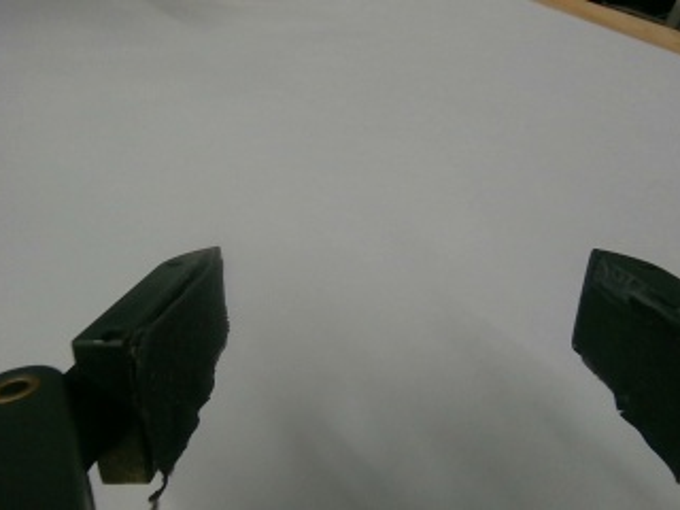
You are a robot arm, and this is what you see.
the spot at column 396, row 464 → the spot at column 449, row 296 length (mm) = 72
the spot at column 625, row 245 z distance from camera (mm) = 210
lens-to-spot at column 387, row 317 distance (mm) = 185
